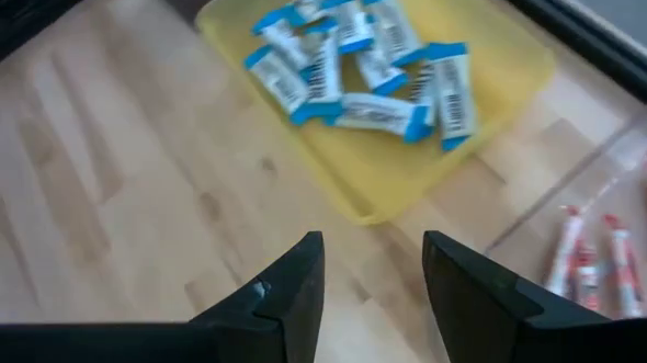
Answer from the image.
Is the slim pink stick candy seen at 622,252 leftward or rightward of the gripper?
I'm going with right.
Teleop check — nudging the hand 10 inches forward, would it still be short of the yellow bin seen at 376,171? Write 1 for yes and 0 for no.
0
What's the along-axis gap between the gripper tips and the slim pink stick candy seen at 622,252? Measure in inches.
Approx. 5.1 inches.
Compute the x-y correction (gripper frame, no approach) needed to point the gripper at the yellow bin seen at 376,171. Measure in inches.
You'd move 0.5 inches right and 1.6 inches down.
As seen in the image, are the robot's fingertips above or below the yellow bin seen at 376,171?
In the image, the robot's fingertips are below the yellow bin seen at 376,171.
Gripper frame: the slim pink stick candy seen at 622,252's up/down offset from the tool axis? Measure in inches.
Offset is 3.1 inches down.
